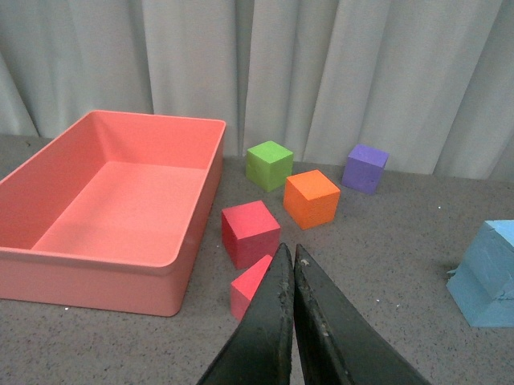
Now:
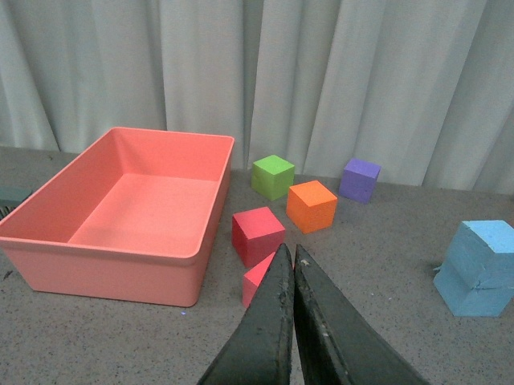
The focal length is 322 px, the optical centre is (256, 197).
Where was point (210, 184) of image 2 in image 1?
[199, 173]
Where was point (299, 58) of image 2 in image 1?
[299, 30]
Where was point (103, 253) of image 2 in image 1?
[65, 261]
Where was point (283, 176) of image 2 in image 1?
[280, 164]
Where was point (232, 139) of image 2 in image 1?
[224, 123]
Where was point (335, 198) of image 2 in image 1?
[337, 190]
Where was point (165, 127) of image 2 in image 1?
[152, 110]
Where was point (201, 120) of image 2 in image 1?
[190, 102]
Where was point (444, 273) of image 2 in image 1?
[460, 277]
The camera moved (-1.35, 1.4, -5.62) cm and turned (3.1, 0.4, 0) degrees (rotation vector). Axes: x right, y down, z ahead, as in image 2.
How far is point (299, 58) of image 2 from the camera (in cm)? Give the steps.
In image 1: (299, 30)
Lens distortion: small
Without the rotation = (299, 30) rotated by (-3.1, -0.4, 0) degrees = (296, 52)
Parallax in y = 52 − 58 = -6 px, too small to triangulate
Depth by eye ≈ 60.2 cm
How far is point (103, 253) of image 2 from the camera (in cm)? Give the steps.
In image 1: (65, 261)
Lens distortion: small
Without the rotation = (65, 261) rotated by (-3.1, -0.4, 0) degrees = (60, 280)
Parallax in x = 60 − 103 = -43 px
Pixels from centre = 60 − 256 = -196 px
Depth = (focal length × move right − pixels from centre × move ahead) / parallax = (322 × (-1.35) − (-196) × (-5.62)) / (-43) = (-434.7 − 1101.52) / (-43) = -1536.22 / (-43) = 35.7 cm
